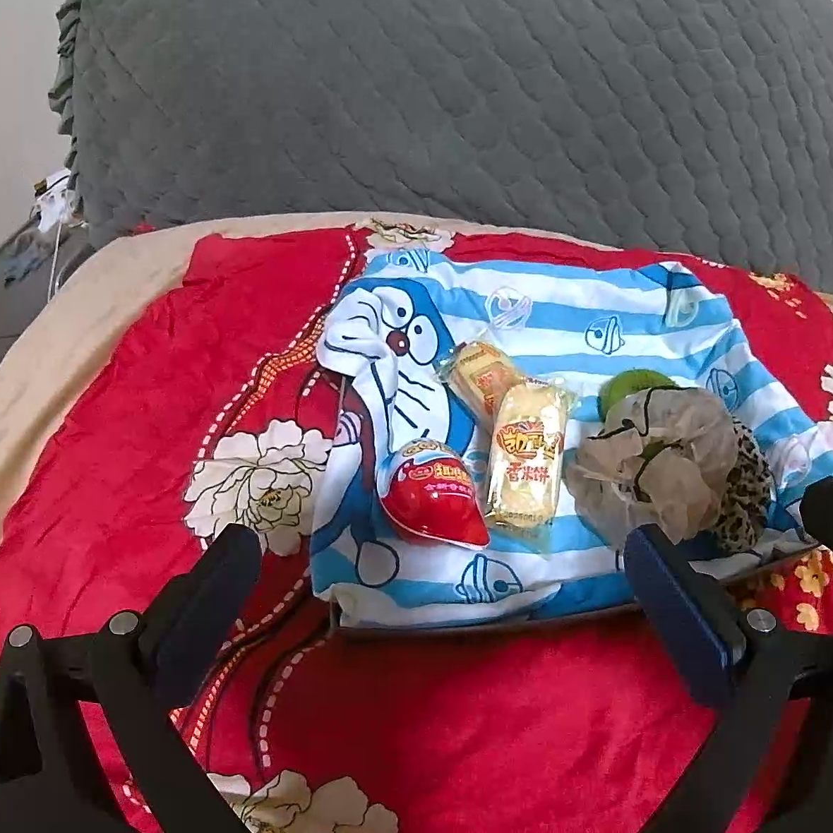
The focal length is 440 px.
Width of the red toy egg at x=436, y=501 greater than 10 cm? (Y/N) N
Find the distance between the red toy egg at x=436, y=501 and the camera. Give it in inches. 7.9 in
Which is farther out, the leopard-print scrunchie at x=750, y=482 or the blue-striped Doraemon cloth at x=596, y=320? the blue-striped Doraemon cloth
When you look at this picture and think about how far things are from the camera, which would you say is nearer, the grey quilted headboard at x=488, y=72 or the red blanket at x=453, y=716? the red blanket
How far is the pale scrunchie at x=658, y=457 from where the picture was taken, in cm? 20.2 cm
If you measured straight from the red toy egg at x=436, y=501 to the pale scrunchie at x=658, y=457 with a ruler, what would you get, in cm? 11.4 cm
